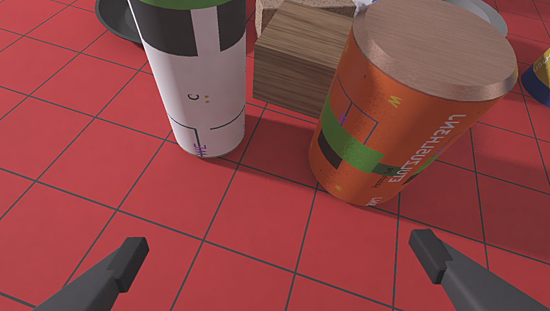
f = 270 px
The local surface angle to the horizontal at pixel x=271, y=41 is 0 deg.
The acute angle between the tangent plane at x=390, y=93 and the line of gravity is 0 deg.
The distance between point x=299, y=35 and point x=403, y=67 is 12 cm.
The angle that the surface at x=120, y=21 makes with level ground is 20 deg.
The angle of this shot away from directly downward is 34 deg.
